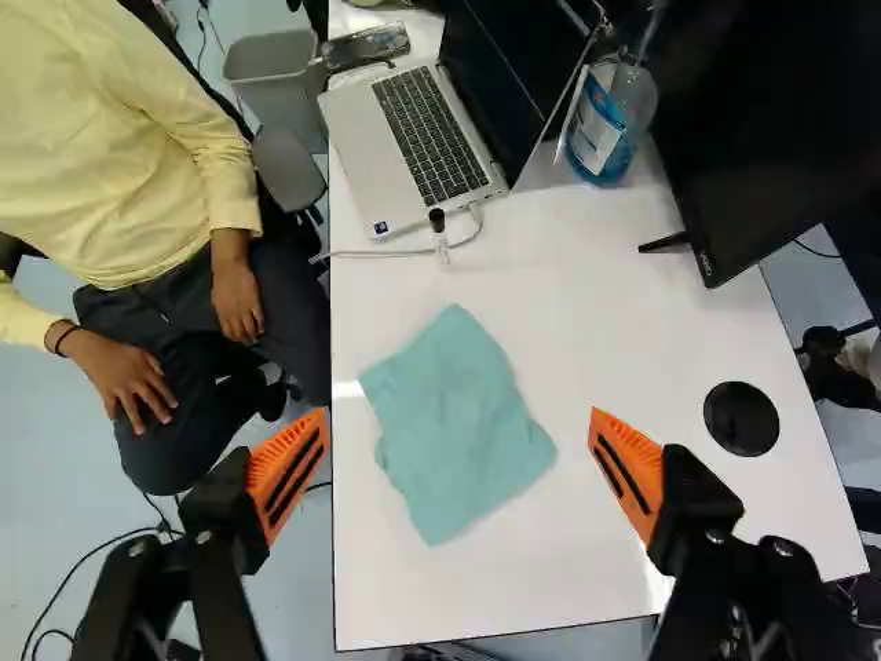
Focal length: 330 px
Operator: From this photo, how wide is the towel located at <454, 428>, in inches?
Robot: approx. 7.6 inches
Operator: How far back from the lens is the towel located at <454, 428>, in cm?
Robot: approx. 39.8 centimeters
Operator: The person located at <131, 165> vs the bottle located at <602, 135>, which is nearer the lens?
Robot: the bottle
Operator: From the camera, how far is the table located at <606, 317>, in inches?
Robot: approx. 17.4 inches
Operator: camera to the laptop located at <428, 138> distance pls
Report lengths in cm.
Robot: approx. 52.4 centimeters
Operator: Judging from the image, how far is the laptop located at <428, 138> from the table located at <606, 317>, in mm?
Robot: approx. 389 millimeters
